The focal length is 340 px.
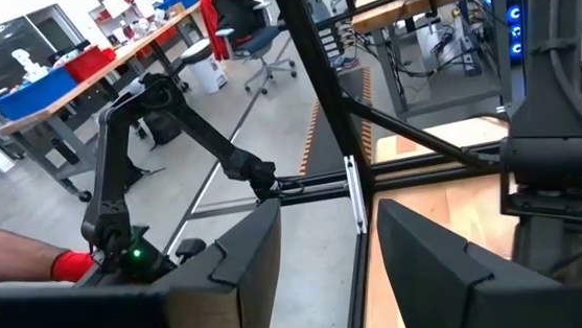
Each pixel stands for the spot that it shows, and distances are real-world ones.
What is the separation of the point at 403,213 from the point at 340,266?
5.435 feet

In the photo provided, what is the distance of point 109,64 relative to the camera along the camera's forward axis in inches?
131.42

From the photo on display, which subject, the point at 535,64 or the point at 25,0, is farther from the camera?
the point at 25,0

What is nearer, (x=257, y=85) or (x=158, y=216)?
(x=158, y=216)

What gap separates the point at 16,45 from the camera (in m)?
4.840

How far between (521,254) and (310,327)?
4.458ft

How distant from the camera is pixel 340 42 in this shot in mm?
1896

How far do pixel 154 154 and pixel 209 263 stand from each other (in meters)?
4.018

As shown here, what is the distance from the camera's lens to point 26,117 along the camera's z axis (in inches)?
111.91

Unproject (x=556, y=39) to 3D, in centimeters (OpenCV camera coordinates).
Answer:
(23.2, -10.9, 28.4)

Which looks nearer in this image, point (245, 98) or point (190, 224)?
point (190, 224)

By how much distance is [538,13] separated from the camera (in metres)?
0.295

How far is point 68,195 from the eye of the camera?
3.692 metres

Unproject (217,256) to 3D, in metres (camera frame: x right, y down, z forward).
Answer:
(-0.015, 0.018, 0.068)

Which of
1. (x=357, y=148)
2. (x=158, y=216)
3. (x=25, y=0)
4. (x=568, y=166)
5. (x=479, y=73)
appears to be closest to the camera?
(x=568, y=166)

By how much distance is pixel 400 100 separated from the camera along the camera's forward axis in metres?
1.886

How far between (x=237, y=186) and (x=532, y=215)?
2364 millimetres

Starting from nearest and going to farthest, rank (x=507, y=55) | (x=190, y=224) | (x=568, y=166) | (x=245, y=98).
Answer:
1. (x=568, y=166)
2. (x=507, y=55)
3. (x=190, y=224)
4. (x=245, y=98)

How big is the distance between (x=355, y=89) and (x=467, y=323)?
2961 mm

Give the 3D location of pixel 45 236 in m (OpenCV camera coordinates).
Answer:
(-2.248, 0.665, 3.169)

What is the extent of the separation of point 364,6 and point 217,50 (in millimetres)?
2132

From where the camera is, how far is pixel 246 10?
3391 millimetres

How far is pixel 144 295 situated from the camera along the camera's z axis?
0.035m
